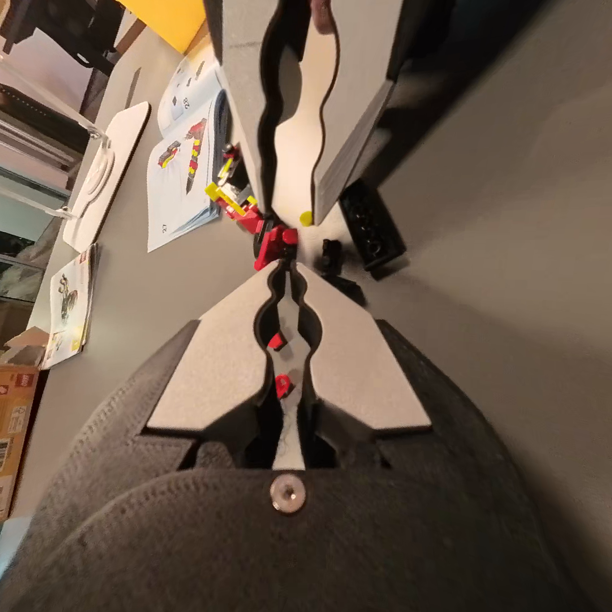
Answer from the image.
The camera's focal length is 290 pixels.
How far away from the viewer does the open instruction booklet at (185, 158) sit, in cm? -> around 24.9 centimeters
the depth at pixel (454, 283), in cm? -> around 11.7 centimeters
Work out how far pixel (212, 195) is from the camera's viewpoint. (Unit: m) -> around 0.177 meters
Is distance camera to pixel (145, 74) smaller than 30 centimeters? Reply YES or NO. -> NO
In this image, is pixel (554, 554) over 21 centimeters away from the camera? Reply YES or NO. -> NO
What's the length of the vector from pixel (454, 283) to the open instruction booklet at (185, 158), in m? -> around 0.245 meters
